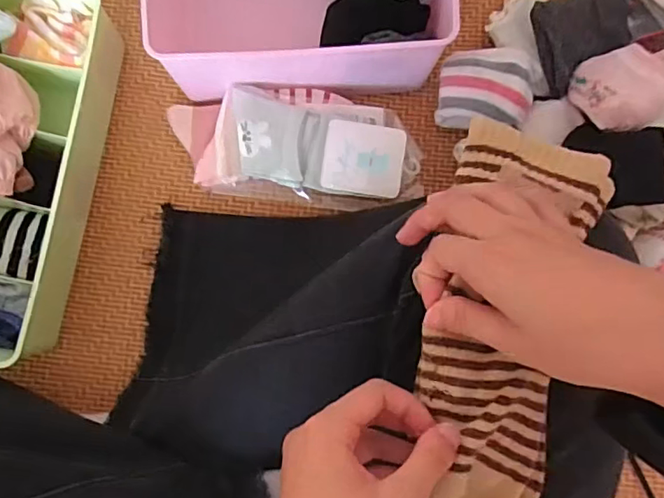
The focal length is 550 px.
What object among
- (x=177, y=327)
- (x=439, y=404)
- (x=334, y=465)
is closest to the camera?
(x=334, y=465)

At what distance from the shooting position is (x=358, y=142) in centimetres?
47.1

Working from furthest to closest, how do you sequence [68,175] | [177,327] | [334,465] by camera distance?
[177,327]
[68,175]
[334,465]

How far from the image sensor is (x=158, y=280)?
0.483m

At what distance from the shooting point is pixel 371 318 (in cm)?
34.7

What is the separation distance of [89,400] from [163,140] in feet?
0.810

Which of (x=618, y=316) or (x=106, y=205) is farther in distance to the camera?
(x=106, y=205)

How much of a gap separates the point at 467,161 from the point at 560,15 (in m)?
0.233

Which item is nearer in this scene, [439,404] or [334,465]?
[334,465]

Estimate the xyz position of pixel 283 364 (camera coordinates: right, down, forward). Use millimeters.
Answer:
(-34, 80, 379)

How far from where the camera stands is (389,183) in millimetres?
470

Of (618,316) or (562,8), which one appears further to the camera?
(562,8)

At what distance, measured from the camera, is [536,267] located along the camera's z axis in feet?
0.771

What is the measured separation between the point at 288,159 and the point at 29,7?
0.262m

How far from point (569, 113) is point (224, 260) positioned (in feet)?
1.059

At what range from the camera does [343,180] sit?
47.0cm

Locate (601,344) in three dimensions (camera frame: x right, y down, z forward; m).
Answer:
(0.106, 0.038, 0.222)

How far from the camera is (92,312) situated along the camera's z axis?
0.489 metres

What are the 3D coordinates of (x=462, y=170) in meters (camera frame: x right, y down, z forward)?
(0.075, -0.046, 0.322)

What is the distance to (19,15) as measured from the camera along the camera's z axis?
1.533 feet

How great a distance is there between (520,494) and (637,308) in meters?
0.131

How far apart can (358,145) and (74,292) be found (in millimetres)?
289

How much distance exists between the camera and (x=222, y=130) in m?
0.473
